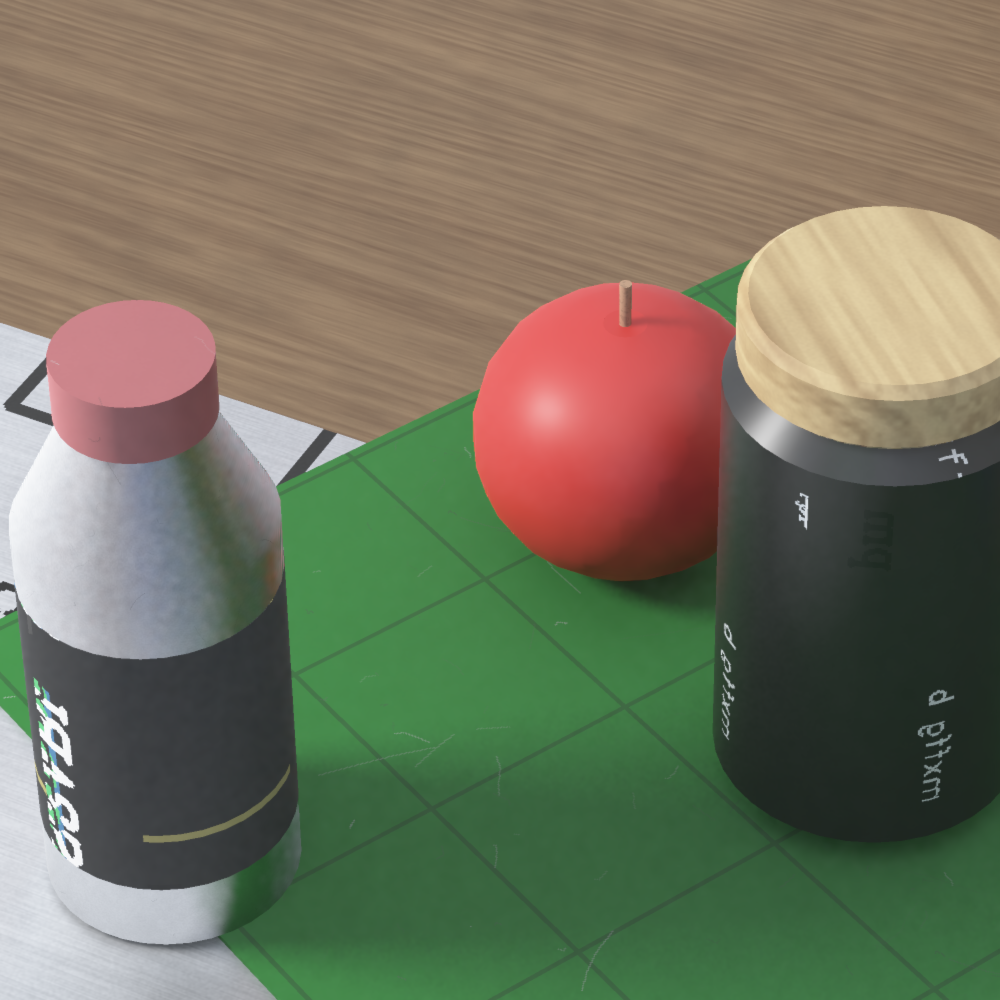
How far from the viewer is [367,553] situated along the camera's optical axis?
94.4 centimetres

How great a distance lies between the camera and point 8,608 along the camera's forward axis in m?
0.93

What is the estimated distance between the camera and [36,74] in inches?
105.84

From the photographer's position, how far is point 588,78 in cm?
267.8

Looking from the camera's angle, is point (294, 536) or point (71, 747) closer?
point (71, 747)

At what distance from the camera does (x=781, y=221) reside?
2572 millimetres

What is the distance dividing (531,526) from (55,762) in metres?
0.12

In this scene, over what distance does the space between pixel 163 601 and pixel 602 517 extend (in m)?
0.13

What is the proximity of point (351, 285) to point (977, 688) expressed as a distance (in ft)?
5.57

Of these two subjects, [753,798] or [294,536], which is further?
[294,536]

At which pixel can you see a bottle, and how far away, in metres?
[155,637], 0.808 metres

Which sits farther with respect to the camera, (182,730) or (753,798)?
(753,798)

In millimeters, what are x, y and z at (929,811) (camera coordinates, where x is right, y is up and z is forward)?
(83, -60, 867)

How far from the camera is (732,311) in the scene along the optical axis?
3.290ft

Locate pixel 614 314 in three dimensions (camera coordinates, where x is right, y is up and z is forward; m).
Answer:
(0.023, 0.038, 0.911)

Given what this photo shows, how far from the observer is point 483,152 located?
2625mm

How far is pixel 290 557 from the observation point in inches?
37.14

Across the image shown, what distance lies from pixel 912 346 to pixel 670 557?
0.389 ft
